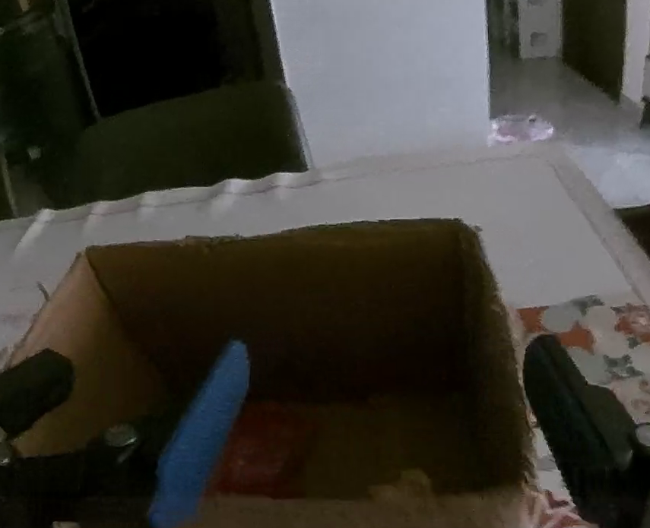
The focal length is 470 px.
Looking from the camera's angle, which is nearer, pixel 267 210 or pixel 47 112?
pixel 267 210

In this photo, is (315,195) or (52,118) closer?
(315,195)

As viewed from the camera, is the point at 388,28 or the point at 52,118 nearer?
the point at 388,28

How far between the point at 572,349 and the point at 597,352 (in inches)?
0.78

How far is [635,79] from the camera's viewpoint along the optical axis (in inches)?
78.17

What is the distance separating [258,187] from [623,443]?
57.1 cm

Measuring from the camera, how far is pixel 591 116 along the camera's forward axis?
7.141 ft

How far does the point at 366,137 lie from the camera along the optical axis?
1.398 m

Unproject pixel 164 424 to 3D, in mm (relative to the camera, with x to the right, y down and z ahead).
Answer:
(-34, 34, 90)

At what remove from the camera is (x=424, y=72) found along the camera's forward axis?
4.110ft

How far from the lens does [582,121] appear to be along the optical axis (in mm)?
2149

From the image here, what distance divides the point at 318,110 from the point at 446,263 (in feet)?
3.948

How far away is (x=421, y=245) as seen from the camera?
0.232 metres

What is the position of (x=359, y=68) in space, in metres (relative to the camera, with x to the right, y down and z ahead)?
(0.092, -0.555, 1.255)

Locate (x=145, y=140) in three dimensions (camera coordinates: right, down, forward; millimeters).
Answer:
(-276, -179, 657)

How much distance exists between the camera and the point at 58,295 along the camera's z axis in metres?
0.240

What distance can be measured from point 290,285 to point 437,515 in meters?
0.158

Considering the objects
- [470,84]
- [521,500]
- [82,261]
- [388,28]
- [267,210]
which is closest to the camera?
[521,500]

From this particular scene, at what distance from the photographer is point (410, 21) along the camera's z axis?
3.796 ft

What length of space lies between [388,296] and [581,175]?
0.377 meters

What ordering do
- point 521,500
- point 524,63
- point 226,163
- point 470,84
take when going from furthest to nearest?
point 524,63 → point 470,84 → point 226,163 → point 521,500

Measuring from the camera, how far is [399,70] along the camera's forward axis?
4.109 feet

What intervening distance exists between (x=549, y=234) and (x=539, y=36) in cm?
320.1
